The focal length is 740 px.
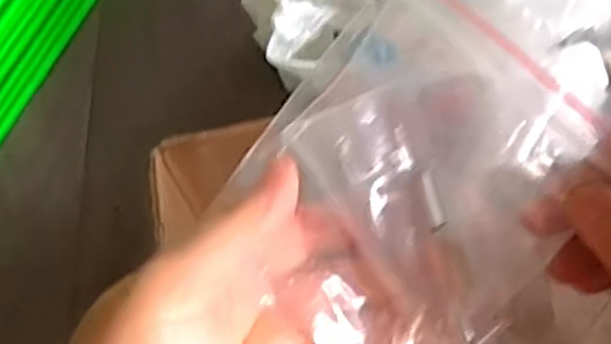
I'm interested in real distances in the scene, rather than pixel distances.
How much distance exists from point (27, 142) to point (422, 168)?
32.5 centimetres

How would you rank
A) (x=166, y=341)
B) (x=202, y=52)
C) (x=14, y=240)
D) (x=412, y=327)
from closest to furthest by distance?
(x=166, y=341) → (x=412, y=327) → (x=14, y=240) → (x=202, y=52)

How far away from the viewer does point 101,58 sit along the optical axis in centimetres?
50.8

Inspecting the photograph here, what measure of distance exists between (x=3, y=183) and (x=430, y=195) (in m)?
0.323

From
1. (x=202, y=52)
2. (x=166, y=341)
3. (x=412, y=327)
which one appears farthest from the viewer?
(x=202, y=52)

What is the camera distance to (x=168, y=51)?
1.643ft

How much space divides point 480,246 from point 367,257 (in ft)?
0.118

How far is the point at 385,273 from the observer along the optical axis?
235 millimetres

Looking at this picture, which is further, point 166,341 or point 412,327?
point 412,327

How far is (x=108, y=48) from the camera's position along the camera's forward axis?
513 mm

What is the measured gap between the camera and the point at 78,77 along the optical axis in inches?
19.74

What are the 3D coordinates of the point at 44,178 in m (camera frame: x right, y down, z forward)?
(-0.158, 0.003, 0.461)

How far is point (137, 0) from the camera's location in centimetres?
54.0

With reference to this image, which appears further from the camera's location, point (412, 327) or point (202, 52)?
point (202, 52)

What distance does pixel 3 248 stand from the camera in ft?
1.437

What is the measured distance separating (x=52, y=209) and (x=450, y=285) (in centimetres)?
29.2

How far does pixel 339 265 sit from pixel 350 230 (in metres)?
0.014

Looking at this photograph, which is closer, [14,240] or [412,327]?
[412,327]

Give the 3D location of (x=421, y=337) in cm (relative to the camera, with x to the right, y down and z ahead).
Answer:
(3.6, 5.2, 23.0)

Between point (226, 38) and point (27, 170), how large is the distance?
151mm

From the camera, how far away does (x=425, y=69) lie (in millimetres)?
237

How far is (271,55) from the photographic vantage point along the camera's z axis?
1.167 feet

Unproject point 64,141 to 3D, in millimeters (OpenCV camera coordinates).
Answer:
(-150, -19, 471)
